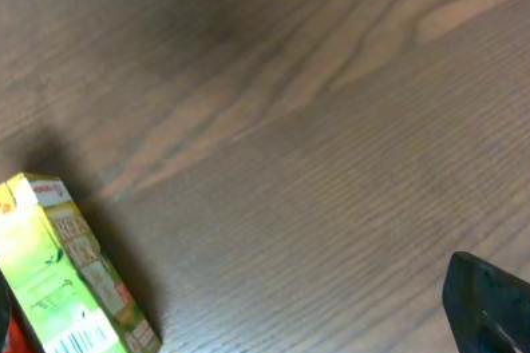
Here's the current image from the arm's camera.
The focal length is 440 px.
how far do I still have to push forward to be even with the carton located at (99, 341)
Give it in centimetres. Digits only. 9.1
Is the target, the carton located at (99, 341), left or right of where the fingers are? left
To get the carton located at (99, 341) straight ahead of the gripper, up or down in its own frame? down
